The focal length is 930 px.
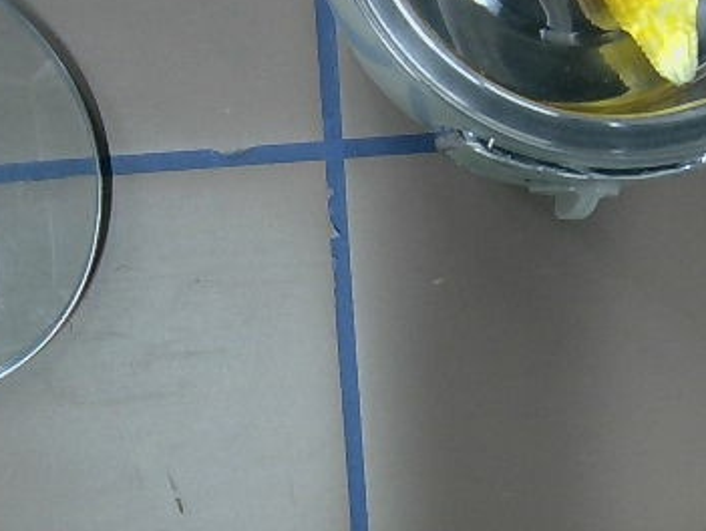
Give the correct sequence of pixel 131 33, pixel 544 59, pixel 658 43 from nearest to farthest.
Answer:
pixel 658 43 → pixel 544 59 → pixel 131 33

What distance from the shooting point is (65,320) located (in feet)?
1.651

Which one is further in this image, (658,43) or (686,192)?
(686,192)

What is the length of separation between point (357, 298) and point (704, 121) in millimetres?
212

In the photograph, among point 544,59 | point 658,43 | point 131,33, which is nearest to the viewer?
point 658,43

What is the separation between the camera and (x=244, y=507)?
1.674ft

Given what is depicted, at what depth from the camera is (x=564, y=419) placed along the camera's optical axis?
506 millimetres

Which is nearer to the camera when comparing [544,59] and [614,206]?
[544,59]

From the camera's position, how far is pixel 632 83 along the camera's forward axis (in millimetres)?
407

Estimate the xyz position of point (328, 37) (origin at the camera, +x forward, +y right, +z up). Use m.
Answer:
(0.492, -0.013, 0.117)

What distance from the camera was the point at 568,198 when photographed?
1.464 ft

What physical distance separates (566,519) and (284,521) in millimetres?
156

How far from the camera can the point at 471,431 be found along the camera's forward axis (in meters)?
0.506

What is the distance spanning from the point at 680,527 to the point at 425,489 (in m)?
0.142

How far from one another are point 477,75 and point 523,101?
0.064 ft

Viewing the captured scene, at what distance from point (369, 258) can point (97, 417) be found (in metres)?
0.173

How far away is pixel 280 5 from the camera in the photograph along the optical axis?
0.491 metres

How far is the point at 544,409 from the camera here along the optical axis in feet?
1.659

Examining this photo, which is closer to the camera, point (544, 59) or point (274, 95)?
point (544, 59)

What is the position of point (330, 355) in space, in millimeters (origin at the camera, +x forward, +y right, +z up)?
(504, -12, -49)

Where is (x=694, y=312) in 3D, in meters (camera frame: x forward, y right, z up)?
(0.502, 0.182, -0.026)

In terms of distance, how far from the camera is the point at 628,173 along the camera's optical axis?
0.371 meters

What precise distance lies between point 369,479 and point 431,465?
3.5 cm
